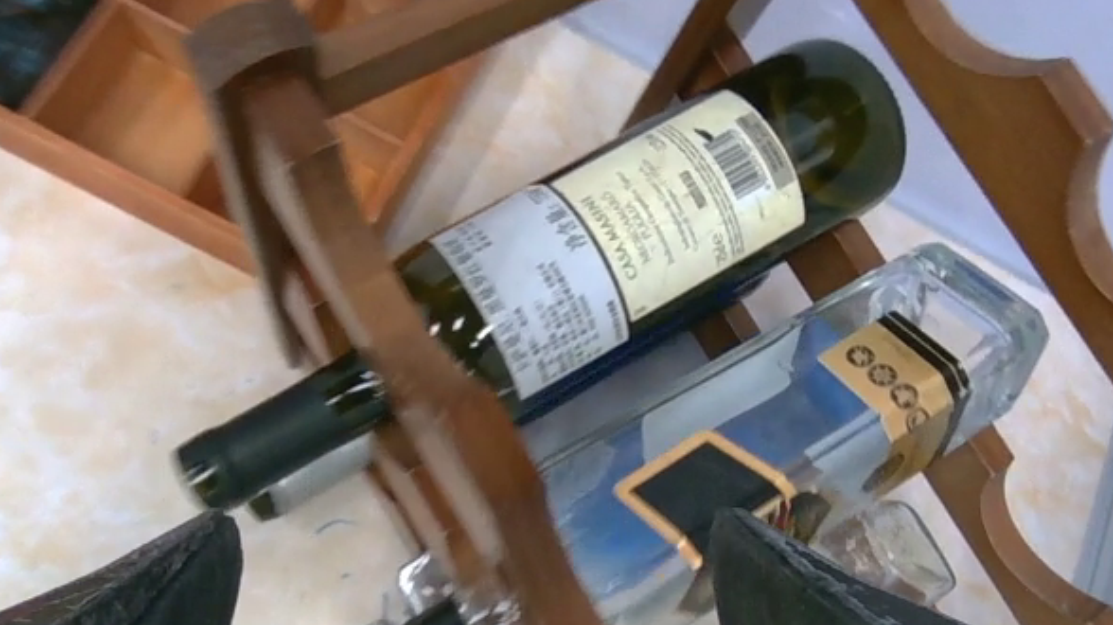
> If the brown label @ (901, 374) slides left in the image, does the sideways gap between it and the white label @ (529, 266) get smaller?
yes
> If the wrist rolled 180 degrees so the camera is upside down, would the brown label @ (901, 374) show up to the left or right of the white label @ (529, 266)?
left
